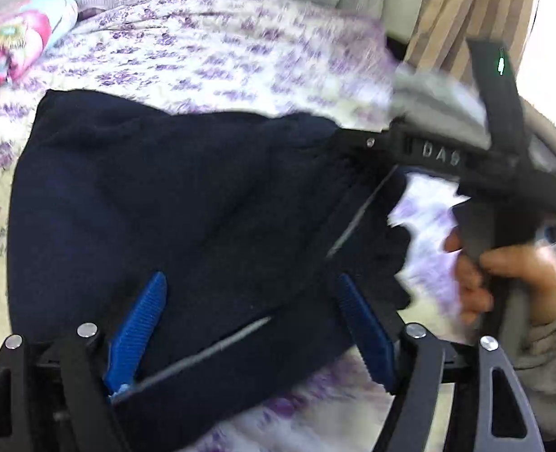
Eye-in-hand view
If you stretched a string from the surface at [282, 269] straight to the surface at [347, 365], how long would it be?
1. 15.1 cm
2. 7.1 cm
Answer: 2. 7.1 cm
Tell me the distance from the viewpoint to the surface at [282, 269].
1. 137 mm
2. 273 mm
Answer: 1. 137 mm
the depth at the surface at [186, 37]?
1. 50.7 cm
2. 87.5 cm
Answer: 1. 50.7 cm
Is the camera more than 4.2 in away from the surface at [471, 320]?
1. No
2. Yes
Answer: 2. Yes
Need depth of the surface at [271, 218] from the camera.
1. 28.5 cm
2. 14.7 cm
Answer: 2. 14.7 cm
